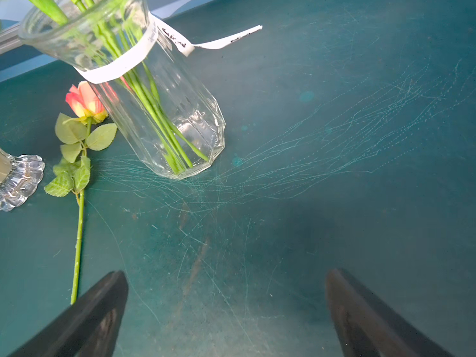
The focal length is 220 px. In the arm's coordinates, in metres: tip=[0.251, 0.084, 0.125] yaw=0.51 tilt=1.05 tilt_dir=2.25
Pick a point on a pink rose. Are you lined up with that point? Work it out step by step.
Pink rose: pixel (85, 100)
Going straight down, the gripper lands at: (261, 299)
Gap right in the picture ≈ -0.254 m
Gap up in the picture ≈ 0.260 m
Picture right, in the arm's axes = (cos(yaw), sin(yaw)) = (cos(0.51), sin(0.51)) = (0.873, 0.488)
Picture up, in the arm's axes = (-sin(yaw), cos(yaw)) = (-0.488, 0.873)
Move = gap right * picture right + gap up * picture up = -0.254 * (0.873, 0.488) + 0.260 * (-0.488, 0.873) = (-0.349, 0.103) m
Goal = tip + move = (0.251, 0.084) + (-0.349, 0.103) = (-0.098, 0.187) m
Length of the move = sqrt((-0.349)^2 + 0.103^2) = 0.364 m
Lined up (within 0.02 m)? 0.364 >= 0.02, so no
